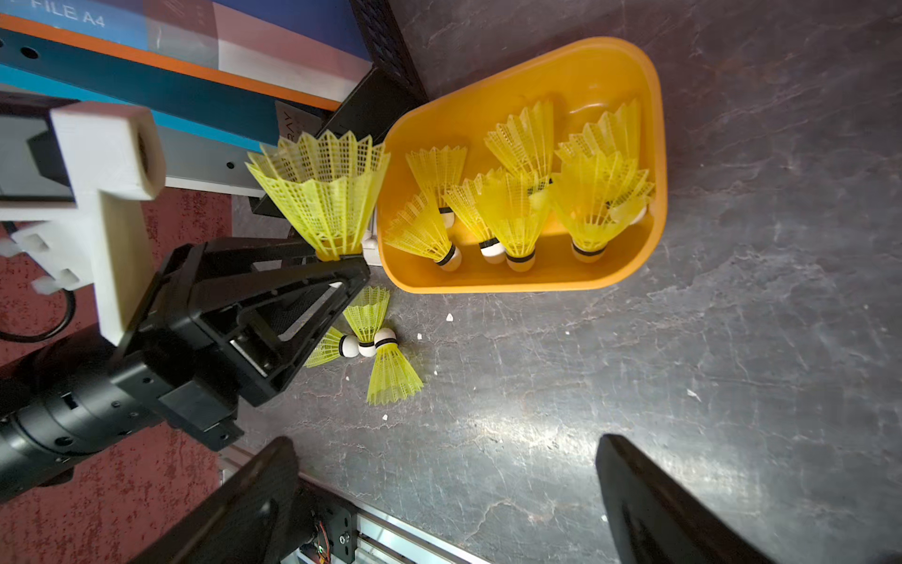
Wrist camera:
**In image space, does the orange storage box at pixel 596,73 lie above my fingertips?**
Yep.

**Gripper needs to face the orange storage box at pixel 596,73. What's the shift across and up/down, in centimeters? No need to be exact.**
Right 11 cm; up 11 cm.

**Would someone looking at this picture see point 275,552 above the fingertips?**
Nope.

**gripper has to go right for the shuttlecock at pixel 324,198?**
Nope.

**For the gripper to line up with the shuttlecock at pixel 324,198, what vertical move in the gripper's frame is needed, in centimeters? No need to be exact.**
Up 5 cm.

